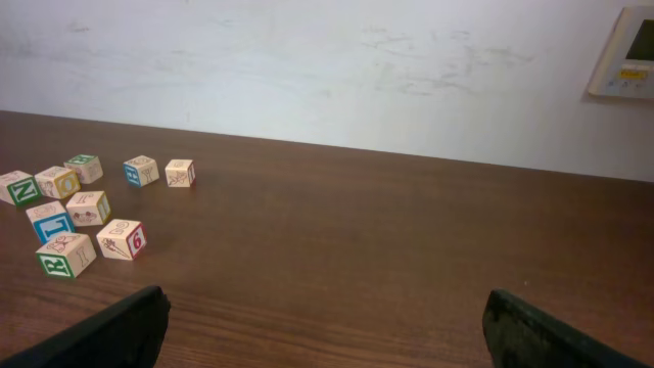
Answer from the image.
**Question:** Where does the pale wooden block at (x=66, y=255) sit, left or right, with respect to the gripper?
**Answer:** From what I can see, left.

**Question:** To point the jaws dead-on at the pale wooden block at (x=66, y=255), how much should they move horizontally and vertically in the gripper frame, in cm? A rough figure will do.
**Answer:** You'd move 24 cm to the left and 11 cm down.

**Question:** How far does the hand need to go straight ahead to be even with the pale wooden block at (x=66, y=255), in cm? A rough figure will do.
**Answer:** About 17 cm along the axis.

